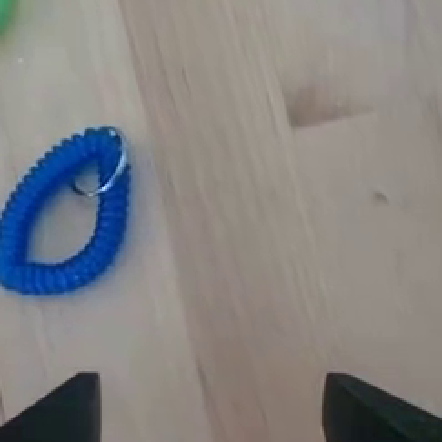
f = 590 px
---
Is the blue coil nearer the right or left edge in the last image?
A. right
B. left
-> B
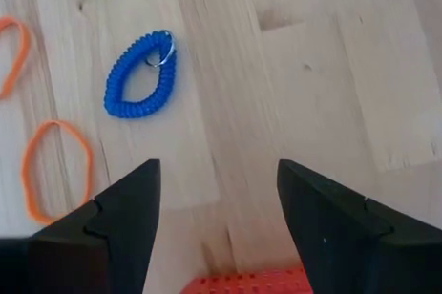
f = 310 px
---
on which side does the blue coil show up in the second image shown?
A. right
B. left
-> B
